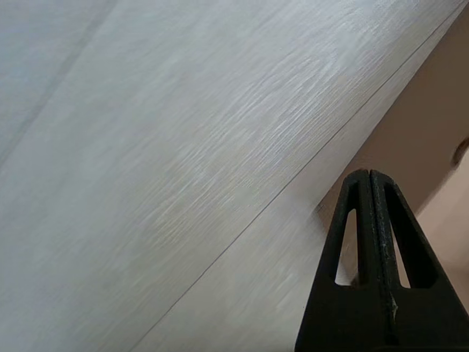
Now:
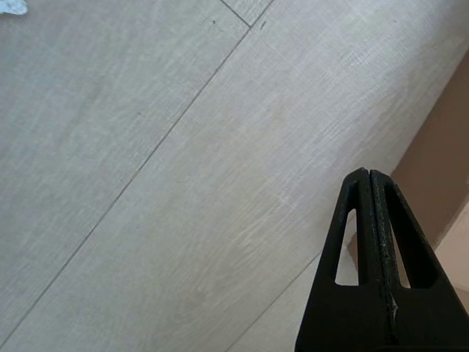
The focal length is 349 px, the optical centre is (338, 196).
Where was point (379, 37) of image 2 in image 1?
out of view
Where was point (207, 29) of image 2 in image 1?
out of view
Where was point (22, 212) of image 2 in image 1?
out of view
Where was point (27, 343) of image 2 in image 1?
out of view
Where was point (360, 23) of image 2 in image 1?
out of view
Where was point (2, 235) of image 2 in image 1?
out of view
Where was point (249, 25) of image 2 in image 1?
out of view
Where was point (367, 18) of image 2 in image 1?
out of view
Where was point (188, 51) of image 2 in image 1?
out of view
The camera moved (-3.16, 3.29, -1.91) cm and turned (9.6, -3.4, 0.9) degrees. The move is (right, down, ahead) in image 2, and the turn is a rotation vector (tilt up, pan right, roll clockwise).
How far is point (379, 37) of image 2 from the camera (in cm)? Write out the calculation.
Match in image 1: out of view, so can't triangulate
Depth ~ 31.2 cm
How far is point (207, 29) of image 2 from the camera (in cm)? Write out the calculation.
Match in image 1: out of view, so can't triangulate
Depth ~ 28.4 cm
